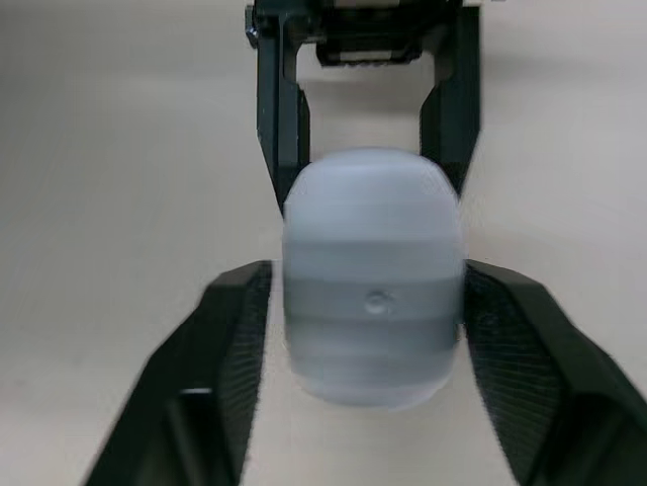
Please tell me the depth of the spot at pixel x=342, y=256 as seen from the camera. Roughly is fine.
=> 3 inches from the camera.
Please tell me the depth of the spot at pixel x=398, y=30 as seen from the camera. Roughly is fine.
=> 5 inches from the camera.
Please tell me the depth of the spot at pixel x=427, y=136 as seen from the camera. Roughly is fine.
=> 5 inches from the camera.
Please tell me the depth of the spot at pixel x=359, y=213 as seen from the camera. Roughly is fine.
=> 3 inches from the camera.
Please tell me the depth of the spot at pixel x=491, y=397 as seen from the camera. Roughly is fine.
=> 3 inches from the camera.
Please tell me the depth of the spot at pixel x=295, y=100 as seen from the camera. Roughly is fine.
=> 5 inches from the camera.
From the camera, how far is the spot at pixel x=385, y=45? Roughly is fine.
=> Close to 6 inches.
